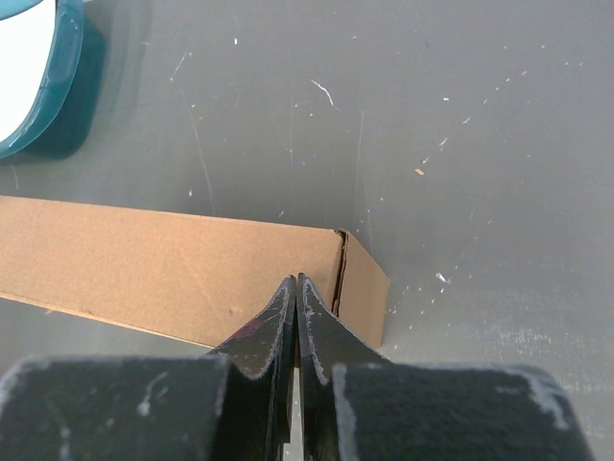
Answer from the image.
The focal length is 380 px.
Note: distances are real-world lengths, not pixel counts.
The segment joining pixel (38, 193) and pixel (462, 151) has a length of 51.7 centimeters.
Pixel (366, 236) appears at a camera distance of 34.4 centimeters.
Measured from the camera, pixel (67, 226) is 20.4 centimeters away.
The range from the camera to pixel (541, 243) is 29.9 centimeters.
